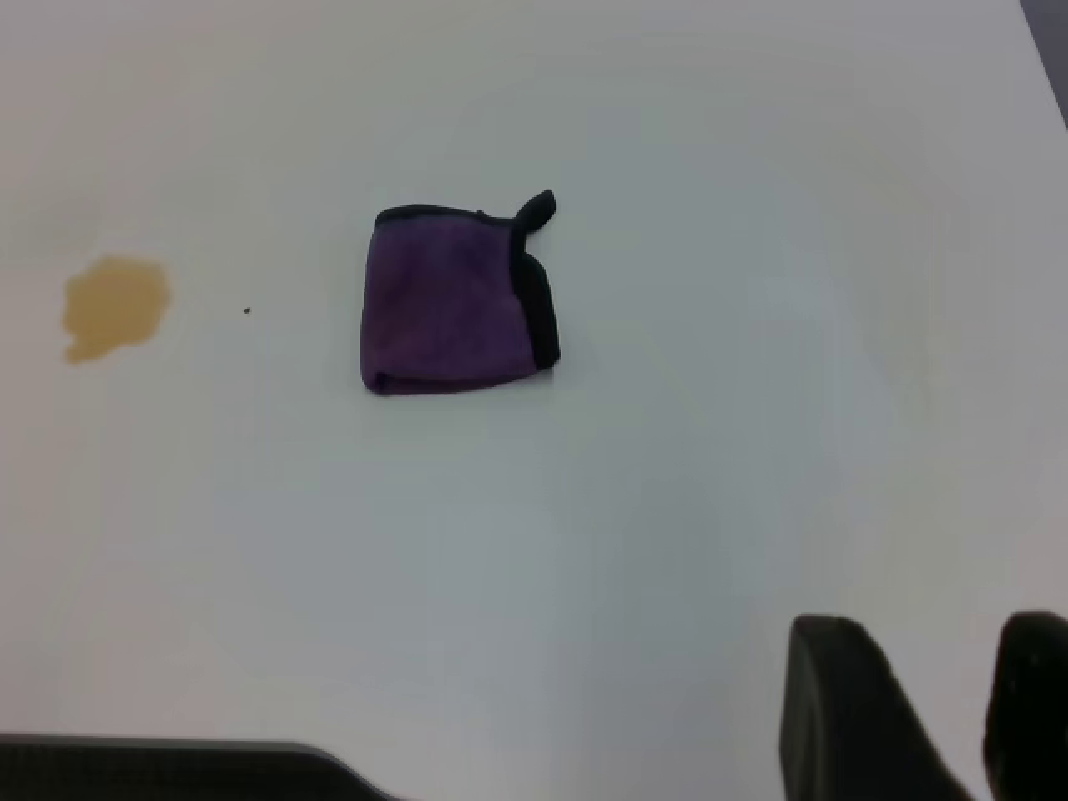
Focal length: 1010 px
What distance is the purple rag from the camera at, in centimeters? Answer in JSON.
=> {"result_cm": 57.8}
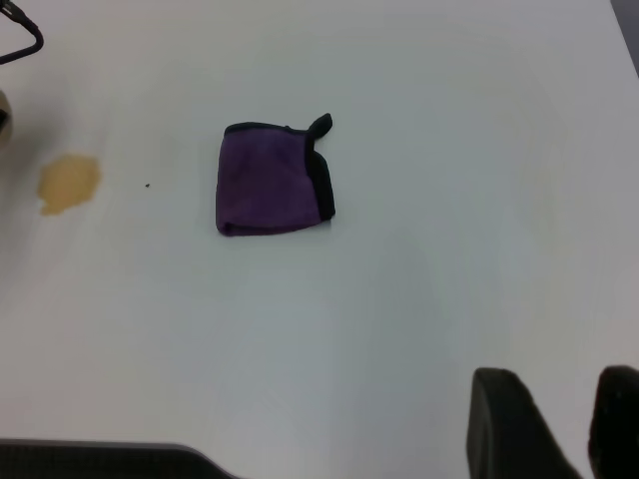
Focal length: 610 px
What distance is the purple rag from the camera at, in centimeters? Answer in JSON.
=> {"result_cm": 57.7}
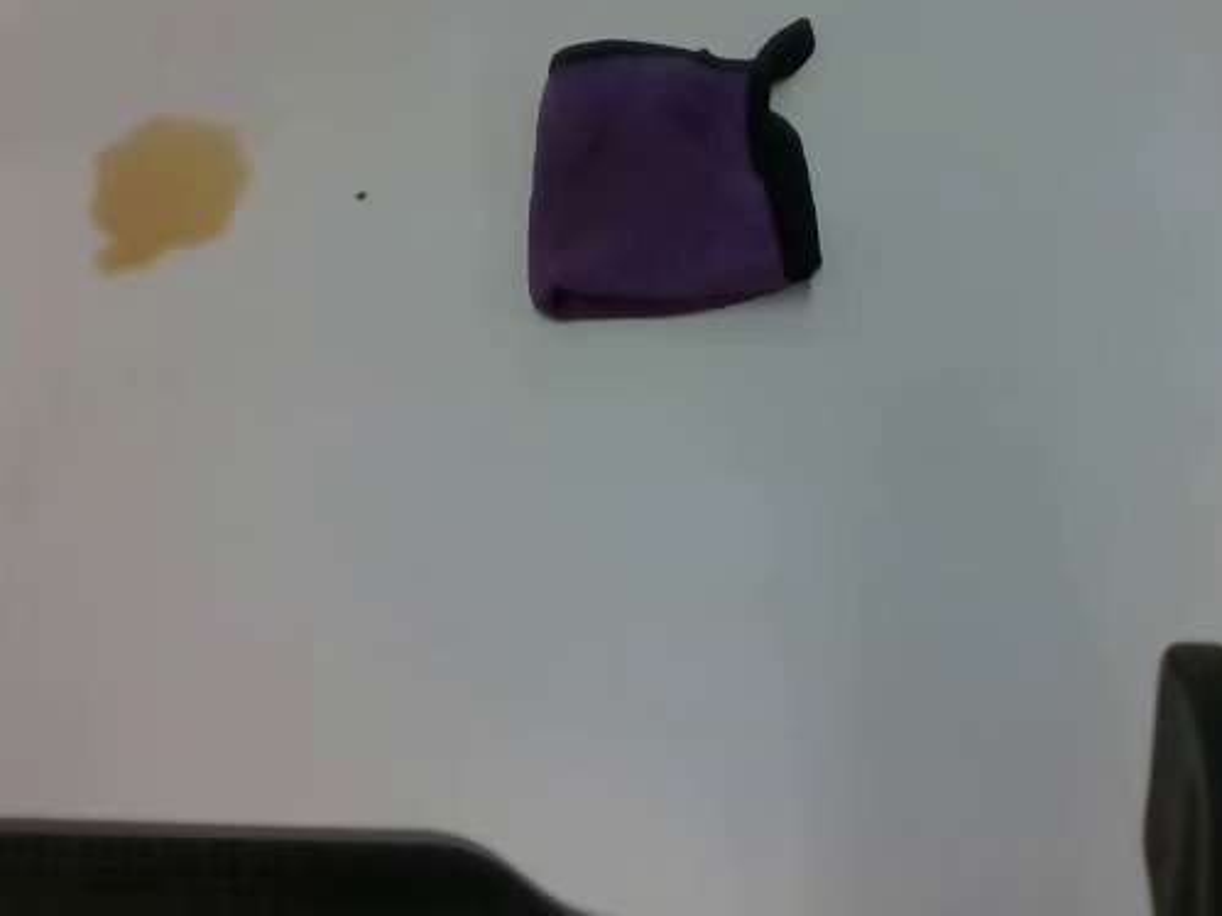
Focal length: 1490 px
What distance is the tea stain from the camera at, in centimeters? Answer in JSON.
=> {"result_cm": 59.6}
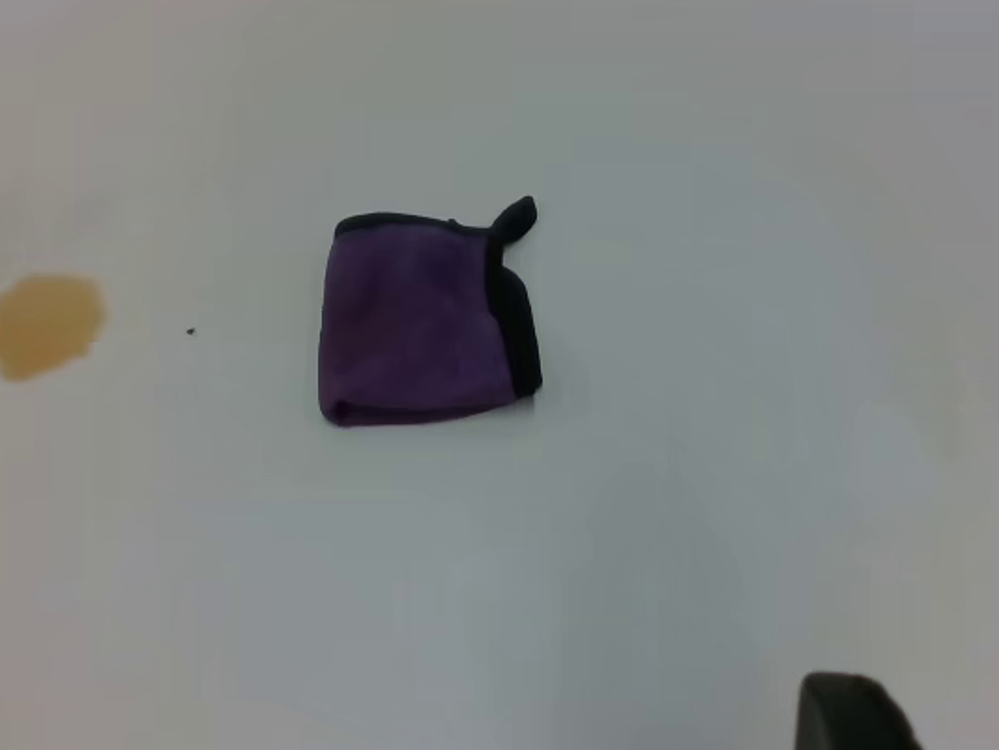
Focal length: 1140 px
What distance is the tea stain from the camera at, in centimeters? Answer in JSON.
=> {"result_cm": 59.6}
